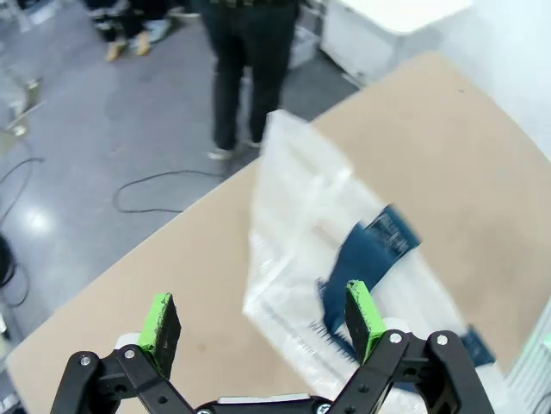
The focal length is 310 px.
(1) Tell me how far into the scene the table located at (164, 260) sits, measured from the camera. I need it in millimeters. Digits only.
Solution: 466
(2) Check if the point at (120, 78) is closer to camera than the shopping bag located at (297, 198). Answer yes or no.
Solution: no
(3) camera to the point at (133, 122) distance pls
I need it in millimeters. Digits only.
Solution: 1692
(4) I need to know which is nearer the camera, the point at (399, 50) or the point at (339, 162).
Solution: point at (339, 162)
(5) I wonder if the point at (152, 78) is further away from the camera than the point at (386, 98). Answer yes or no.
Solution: yes
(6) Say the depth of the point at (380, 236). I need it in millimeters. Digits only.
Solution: 225
